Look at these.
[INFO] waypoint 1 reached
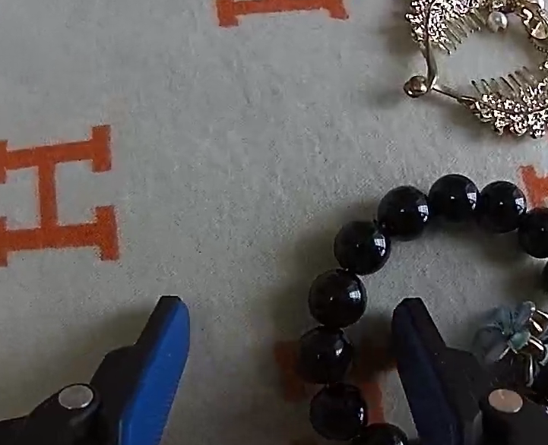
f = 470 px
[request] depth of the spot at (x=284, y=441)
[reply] Roughly 4.6 inches
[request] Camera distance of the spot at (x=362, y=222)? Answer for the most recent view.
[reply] Roughly 4.8 inches
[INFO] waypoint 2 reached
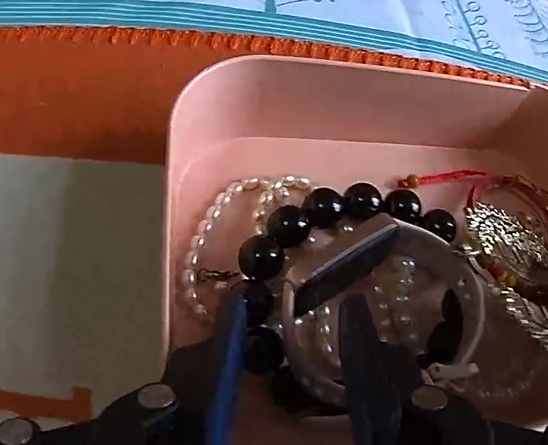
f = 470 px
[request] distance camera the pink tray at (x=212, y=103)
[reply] Roughly 6.1 inches
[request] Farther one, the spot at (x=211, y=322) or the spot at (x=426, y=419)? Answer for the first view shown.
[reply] The spot at (x=211, y=322)
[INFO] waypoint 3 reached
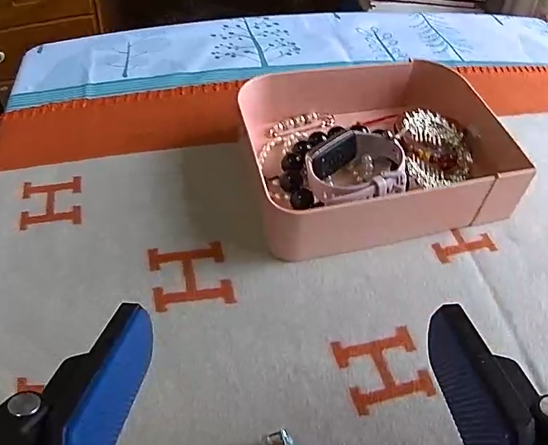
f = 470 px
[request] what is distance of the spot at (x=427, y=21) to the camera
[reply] Roughly 19.1 inches
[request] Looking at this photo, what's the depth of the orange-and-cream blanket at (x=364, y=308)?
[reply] Roughly 10.1 inches
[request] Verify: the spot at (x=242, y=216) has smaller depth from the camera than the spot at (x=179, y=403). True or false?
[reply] False
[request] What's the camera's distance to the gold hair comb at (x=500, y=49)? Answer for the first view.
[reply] Roughly 5.8 inches
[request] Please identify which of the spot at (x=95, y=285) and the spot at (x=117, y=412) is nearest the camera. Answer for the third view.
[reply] The spot at (x=117, y=412)
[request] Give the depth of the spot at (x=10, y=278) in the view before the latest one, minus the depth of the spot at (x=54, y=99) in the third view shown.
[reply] -8.7 inches
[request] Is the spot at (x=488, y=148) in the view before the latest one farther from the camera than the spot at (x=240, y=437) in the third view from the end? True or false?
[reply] True
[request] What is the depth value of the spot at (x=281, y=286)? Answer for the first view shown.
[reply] Roughly 5.0 inches
